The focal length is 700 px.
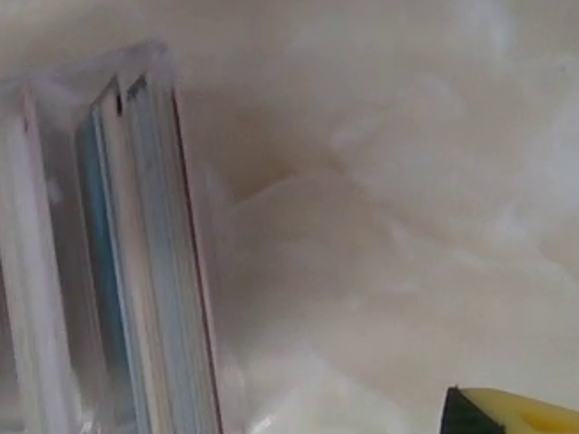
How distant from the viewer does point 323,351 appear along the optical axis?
0.191m

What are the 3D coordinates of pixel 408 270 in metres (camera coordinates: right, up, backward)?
(0.030, -0.013, -0.183)

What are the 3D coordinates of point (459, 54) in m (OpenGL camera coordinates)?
(0.041, 0.040, -0.174)

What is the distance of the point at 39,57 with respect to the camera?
0.660 feet

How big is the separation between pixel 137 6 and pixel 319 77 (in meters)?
0.057

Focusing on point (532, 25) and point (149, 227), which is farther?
point (532, 25)

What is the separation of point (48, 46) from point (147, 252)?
11.1 cm

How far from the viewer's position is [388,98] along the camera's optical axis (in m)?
0.179

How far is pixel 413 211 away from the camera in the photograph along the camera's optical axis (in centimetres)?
18.1

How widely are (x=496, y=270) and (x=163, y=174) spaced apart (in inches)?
3.79

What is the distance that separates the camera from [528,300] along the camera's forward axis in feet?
0.581

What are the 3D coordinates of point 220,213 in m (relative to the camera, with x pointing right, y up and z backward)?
(-0.019, 0.001, -0.193)

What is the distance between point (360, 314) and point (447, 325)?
2.2 centimetres

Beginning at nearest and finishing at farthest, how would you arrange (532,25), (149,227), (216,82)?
1. (149,227)
2. (532,25)
3. (216,82)

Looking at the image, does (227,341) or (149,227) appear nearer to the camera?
(149,227)

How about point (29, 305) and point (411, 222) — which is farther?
point (411, 222)

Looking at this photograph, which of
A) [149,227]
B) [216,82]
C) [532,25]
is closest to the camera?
[149,227]

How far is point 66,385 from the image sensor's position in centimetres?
13.4

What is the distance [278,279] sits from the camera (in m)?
0.192

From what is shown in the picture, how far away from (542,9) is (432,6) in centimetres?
2.5

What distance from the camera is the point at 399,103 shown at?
0.586 feet

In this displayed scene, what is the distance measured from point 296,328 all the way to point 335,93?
6.4 centimetres

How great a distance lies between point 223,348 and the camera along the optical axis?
0.198 m
